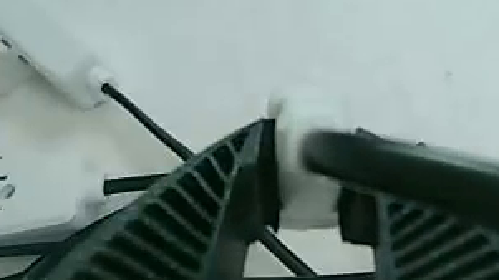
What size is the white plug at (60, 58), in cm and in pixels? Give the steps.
Actual size ≈ 5.3 cm
Edges: (5, 11), (105, 97)
Apparent size = √((105 - 5)² + (97 - 11)²) = 132 px
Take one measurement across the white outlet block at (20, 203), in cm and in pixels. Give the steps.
Actual size ≈ 3.2 cm
Edges: (20, 153), (20, 241)
Apparent size = 241 - 153 = 88 px
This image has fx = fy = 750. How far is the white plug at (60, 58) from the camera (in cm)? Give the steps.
Depth = focal length × actual size / apparent size = 750 × 5.3 / 132 = 30.1 cm
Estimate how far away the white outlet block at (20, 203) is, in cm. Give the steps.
Depth = focal length × actual size / apparent size = 750 × 3.2 / 88 = 27.3 cm
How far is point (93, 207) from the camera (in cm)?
25.8
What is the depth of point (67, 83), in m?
0.277
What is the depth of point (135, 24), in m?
0.318
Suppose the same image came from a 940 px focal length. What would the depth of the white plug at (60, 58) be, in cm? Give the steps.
Depth = focal length × actual size / apparent size = 940 × 5.3 / 132 = 37.7 cm
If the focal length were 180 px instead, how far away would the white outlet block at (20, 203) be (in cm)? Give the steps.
Depth = focal length × actual size / apparent size = 180 × 3.2 / 88 = 6.5 cm
